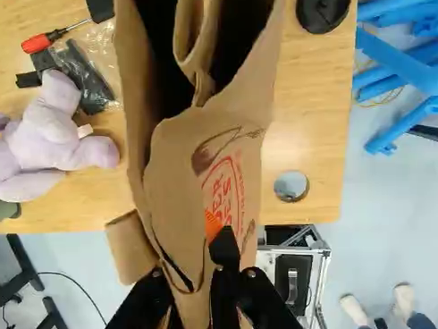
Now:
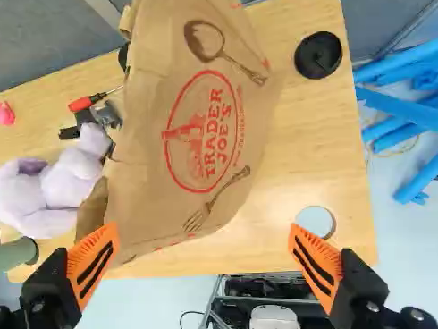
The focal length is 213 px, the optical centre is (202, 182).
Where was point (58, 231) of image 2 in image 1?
[38, 193]
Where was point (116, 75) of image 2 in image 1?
[75, 6]
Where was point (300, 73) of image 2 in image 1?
[300, 24]
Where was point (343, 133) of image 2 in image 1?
[333, 100]
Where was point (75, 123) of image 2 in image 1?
[33, 68]
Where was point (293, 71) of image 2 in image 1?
[293, 21]
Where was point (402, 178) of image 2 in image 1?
[377, 129]
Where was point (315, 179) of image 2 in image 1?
[297, 145]
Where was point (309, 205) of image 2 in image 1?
[288, 170]
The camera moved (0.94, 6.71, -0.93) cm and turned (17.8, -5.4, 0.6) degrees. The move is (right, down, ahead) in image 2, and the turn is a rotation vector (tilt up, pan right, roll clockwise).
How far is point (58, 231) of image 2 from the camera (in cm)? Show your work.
Same point in image 1: (38, 193)
Lens distortion: small
Corrected for the turn = (38, 193) rotated by (-17.8, 5.4, -0.6) degrees = (59, 261)
Parallax in y = 261 - 231 = 30 px
Pixels from centre = 261 - 182 = 79 px
Depth = (focal length * move down - pixels from centre * move ahead) / parallax = (213 * 6.71 - 79 * (-0.93)) / 30 = (1429.23 - (-73.47)) / 30 = 1502.7 / 30 = 50.1 cm
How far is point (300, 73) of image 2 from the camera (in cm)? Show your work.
Same point in image 1: (300, 24)
Lens distortion: small
Corrected for the turn = (300, 24) rotated by (-17.8, 5.4, -0.6) degrees = (306, 104)
Parallax in y = 104 - 73 = 31 px
Pixels from centre = 104 - 182 = -78 px
Depth = (focal length * move down - pixels from centre * move ahead) / parallax = (213 * 6.71 - (-78) * (-0.93)) / 31 = (1429.23 - 72.54) / 31 = 1356.69 / 31 = 43.8 cm
